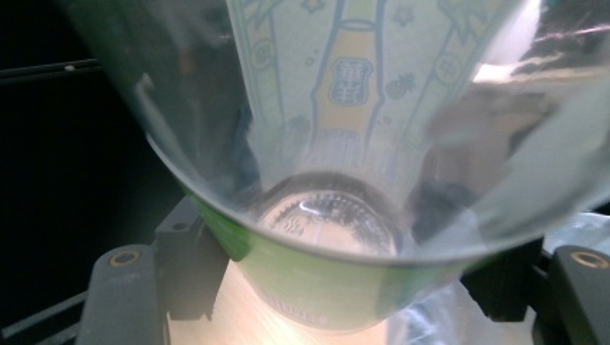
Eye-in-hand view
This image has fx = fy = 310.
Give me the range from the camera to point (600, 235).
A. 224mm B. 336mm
A.
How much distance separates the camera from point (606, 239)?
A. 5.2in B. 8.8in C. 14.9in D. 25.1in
B.
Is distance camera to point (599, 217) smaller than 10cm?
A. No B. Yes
A.
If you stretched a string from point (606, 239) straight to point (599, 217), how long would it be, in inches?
0.6in.
